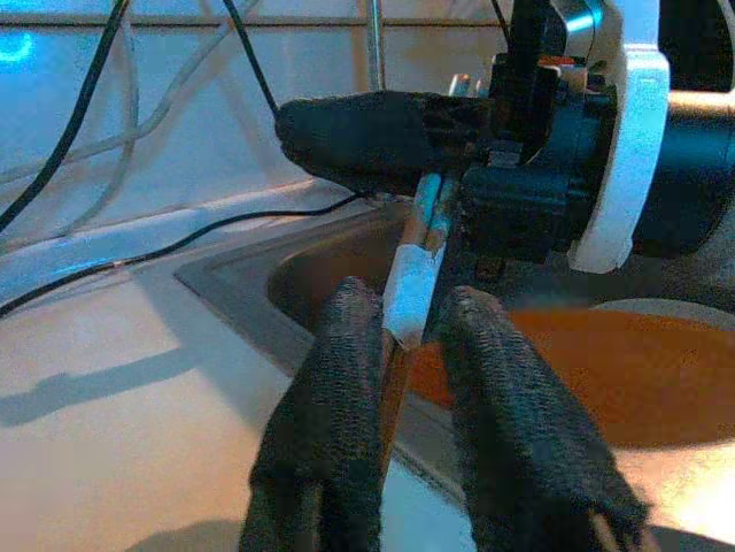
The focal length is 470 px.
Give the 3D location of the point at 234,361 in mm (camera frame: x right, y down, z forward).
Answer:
(-75, 46, 258)

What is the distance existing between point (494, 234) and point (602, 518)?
83 millimetres

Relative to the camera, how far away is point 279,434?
0.211 ft

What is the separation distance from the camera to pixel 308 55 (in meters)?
0.47

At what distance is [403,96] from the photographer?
128mm

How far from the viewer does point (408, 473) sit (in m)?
0.17

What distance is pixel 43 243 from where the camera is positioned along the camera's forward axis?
0.38 meters

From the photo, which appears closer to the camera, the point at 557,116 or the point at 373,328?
the point at 373,328

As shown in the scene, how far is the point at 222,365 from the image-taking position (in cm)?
25.6

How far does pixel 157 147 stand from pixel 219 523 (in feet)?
1.13

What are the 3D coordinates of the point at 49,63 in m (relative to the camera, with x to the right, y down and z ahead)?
(-0.232, -0.156, 0.336)

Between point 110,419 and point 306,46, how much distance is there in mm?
389

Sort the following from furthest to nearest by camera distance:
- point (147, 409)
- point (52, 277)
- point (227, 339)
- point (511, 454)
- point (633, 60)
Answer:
point (52, 277) > point (227, 339) > point (147, 409) > point (633, 60) > point (511, 454)

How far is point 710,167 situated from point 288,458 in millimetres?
115

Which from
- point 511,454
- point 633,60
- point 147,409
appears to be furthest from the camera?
point 147,409

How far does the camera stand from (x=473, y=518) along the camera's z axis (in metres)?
0.07

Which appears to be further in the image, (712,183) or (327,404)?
(712,183)

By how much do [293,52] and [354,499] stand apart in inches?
18.71

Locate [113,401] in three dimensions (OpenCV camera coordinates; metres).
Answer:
(-0.128, 0.061, 0.232)

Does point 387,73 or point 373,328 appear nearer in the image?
point 373,328

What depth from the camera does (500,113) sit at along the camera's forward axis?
4.83 inches

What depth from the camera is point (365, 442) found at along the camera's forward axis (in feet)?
0.20

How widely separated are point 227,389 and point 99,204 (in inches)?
10.23
